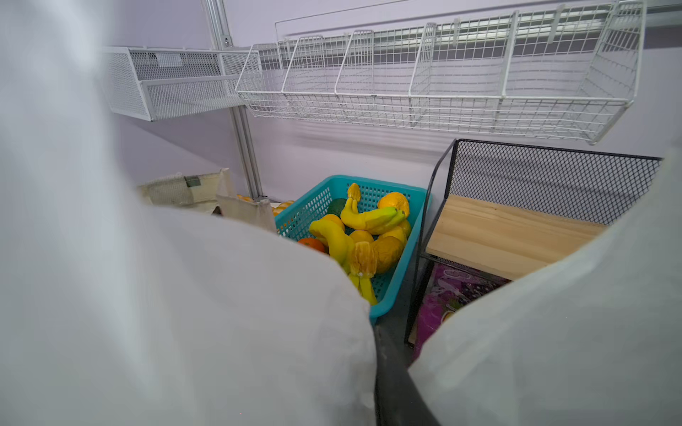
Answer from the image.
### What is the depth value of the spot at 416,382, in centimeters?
Estimated at 11.0 centimeters.

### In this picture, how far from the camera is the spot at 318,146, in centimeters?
Depth: 64.0 centimeters.

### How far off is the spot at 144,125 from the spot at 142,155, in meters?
About 0.062 meters, straight-line.

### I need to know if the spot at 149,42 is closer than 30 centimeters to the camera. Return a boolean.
false

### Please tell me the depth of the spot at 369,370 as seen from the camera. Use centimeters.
8.1 centimeters, roughly.

